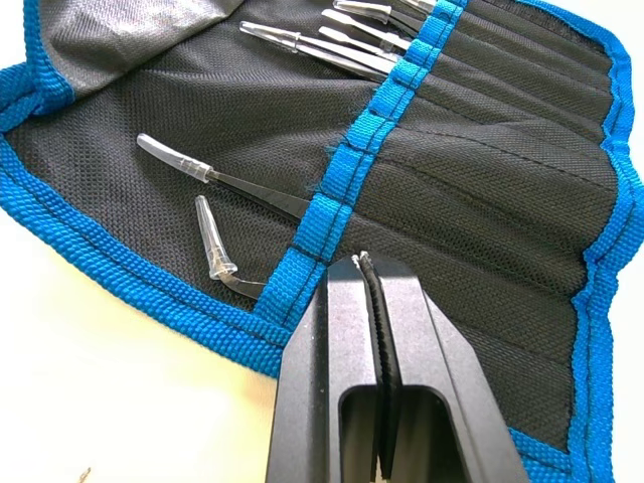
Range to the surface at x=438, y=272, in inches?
Around 4.3 inches.
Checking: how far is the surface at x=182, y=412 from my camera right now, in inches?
Around 3.4 inches.
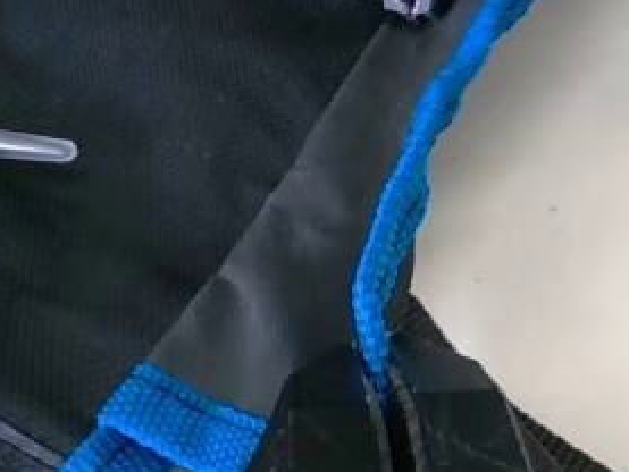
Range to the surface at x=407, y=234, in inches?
Around 4.3 inches.
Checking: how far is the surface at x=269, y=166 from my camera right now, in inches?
Around 5.1 inches.
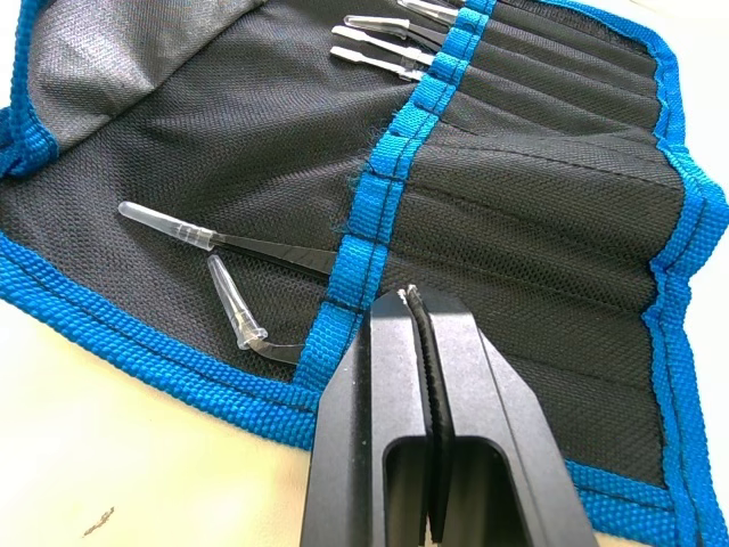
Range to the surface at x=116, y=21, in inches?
Around 5.1 inches.
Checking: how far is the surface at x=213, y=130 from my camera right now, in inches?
Around 4.8 inches.
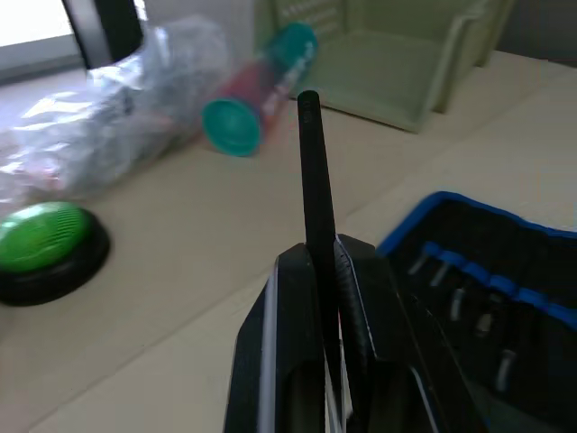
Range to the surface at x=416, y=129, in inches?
Around 14.0 inches.
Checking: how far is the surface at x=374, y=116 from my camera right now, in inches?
Around 14.8 inches.
